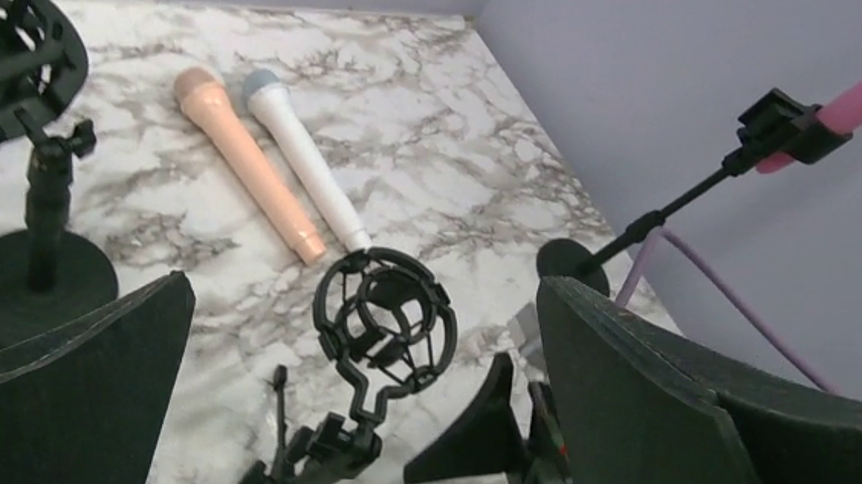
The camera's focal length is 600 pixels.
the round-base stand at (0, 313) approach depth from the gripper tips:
13.7 centimetres
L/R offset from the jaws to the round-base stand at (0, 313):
27.4 centimetres left
